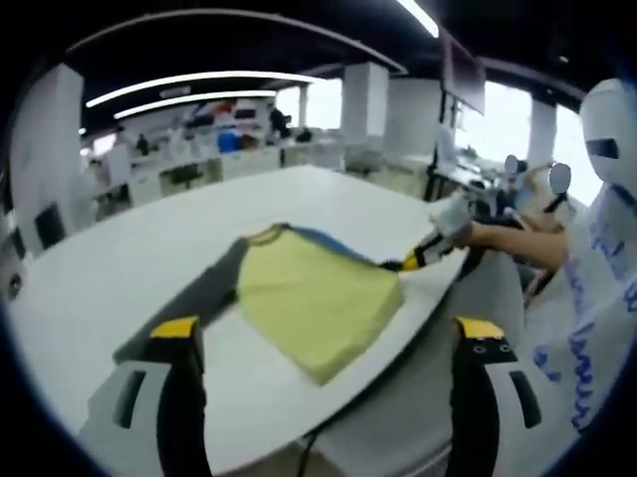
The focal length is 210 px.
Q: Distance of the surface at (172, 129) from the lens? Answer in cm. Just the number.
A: 419
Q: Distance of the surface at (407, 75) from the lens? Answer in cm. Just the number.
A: 382
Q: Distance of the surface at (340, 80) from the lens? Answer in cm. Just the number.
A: 447
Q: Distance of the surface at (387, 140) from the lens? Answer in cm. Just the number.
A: 492
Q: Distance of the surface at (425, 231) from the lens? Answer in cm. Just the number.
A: 67
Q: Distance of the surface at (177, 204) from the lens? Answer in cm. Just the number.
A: 81
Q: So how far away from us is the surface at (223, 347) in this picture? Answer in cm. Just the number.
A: 28
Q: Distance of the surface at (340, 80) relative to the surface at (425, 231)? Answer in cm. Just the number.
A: 547
